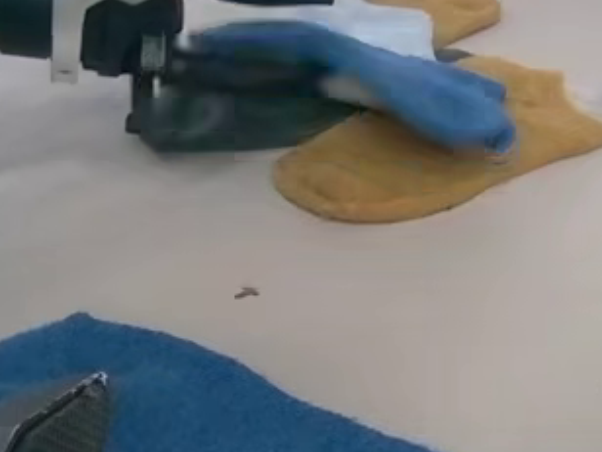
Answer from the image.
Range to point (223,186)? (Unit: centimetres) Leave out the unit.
32.2
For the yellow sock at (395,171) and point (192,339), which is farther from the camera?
yellow sock at (395,171)
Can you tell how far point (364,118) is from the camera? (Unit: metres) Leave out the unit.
0.349
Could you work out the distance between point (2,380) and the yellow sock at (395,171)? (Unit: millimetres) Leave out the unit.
173
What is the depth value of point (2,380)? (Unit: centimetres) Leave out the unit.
21.8
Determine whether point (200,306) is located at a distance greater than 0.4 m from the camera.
No.
